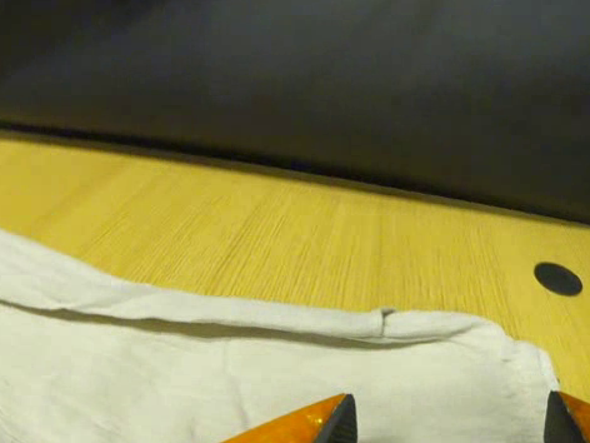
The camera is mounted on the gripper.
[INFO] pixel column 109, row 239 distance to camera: 33.0 cm.
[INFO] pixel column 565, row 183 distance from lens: 39.3 cm.
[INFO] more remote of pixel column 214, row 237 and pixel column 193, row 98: Pixel column 193, row 98.
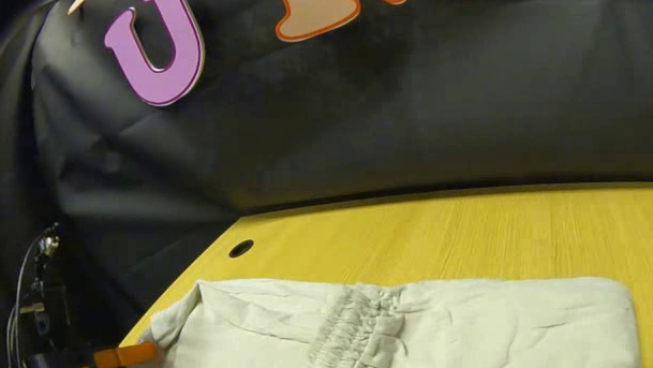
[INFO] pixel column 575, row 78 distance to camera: 33.3 cm.
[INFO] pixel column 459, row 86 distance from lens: 40.7 cm.
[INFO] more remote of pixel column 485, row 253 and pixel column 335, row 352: Pixel column 485, row 253.
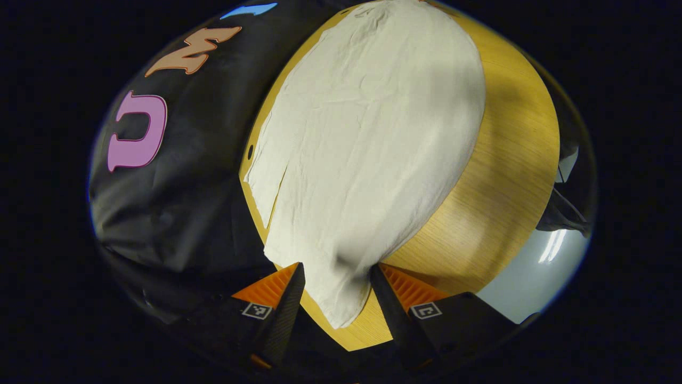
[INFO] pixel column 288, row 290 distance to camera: 9.3 cm.
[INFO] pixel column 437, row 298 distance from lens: 7.1 cm.
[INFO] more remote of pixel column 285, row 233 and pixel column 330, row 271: Pixel column 285, row 233.
